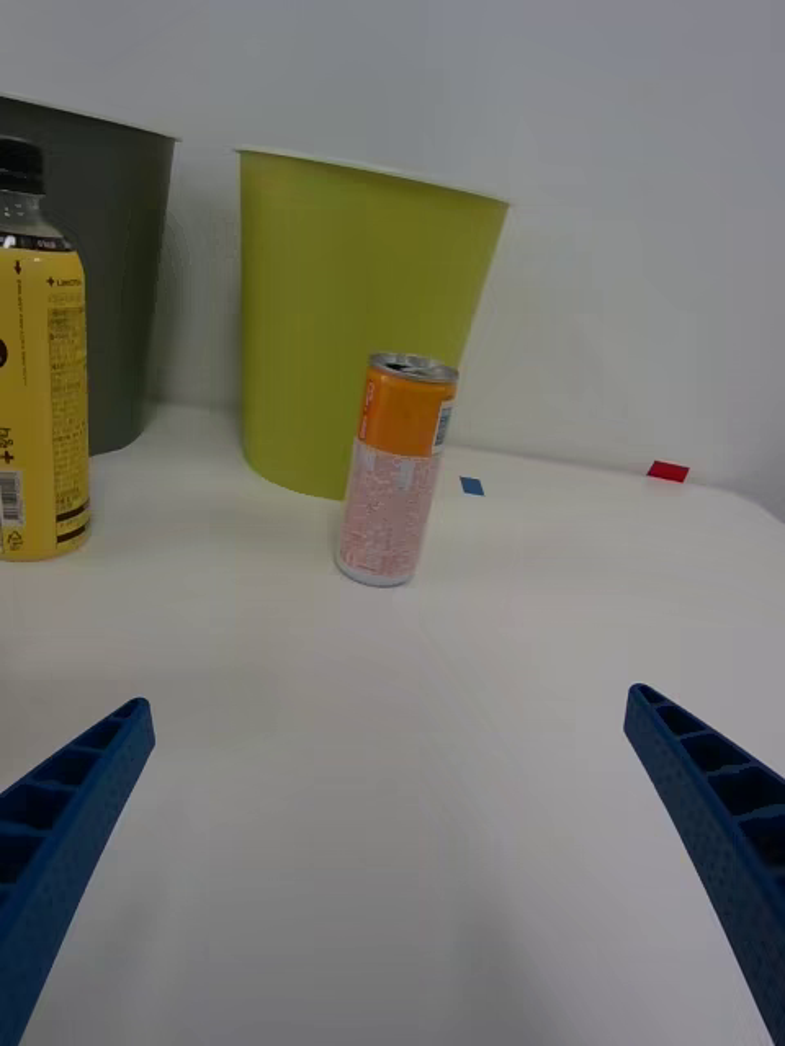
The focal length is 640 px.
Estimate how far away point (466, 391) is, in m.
0.643
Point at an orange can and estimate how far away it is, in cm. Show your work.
Pixel: (394, 469)
Opposite edges: (374, 586), (415, 356)
Apparent span = sqrt((415 - 374)**2 + (586 - 356)**2) = 234 px
True span ~ 14.0 cm
Depth = focal length * true span / apparent span = 640 * 14.0 / 234 = 38.3 cm
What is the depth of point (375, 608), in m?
0.375
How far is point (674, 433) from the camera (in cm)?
67.5
